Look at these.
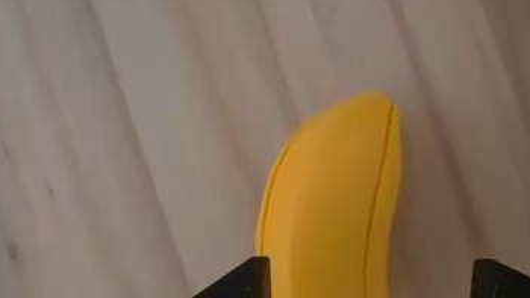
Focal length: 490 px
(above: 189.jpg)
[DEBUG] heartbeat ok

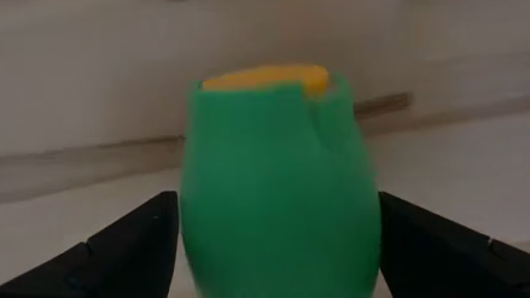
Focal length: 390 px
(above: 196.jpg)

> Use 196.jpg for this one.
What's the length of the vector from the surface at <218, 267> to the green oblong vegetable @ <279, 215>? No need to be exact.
about 19 millimeters
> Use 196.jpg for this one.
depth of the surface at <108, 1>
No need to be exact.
about 102 millimeters
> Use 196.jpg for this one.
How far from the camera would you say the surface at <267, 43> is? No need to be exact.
about 108 millimeters
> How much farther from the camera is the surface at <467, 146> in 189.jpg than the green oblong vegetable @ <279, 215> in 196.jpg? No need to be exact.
51 millimeters
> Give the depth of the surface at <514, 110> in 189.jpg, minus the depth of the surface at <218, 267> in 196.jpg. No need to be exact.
42 millimeters
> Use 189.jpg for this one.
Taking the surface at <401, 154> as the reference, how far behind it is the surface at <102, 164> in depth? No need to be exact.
about 38 millimeters
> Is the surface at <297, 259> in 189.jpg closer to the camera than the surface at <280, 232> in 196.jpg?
no
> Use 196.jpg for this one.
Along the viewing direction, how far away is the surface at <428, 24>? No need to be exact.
about 108 millimeters
